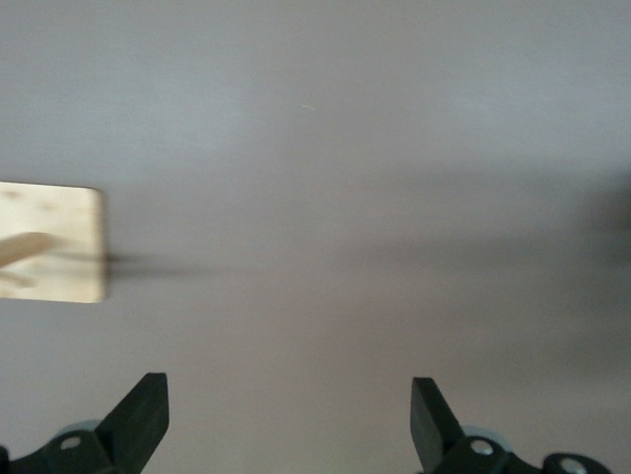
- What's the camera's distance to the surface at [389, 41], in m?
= 0.515
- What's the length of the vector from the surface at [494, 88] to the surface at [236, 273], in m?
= 0.419
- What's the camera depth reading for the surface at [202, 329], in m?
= 0.593
